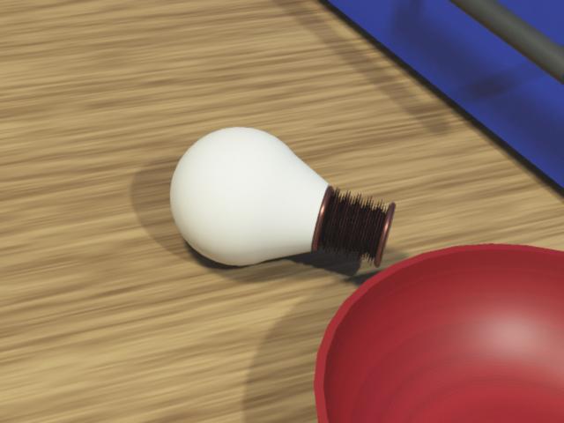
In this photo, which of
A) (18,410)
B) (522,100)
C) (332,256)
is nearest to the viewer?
(18,410)

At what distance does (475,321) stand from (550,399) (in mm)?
38

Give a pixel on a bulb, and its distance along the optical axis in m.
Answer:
(267, 204), 0.479 m

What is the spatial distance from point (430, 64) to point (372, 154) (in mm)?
58

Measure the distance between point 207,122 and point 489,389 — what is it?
18.0 cm

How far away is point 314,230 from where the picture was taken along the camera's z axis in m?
0.488

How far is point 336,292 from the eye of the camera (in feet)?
1.665

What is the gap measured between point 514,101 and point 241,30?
0.141 meters

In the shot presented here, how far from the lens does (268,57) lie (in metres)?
0.622

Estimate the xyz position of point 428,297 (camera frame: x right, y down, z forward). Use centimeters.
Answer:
(5.1, 3.0, 47.2)

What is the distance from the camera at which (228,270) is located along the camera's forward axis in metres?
0.508

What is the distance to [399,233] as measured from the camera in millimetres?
538

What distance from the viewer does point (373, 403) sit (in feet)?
1.473

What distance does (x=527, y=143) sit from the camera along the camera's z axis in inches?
22.44

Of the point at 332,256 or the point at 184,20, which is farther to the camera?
the point at 184,20

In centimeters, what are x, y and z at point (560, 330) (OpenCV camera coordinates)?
(10.0, 4.3, 48.1)

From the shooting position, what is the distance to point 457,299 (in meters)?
0.477

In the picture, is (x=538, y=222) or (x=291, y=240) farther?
(x=538, y=222)
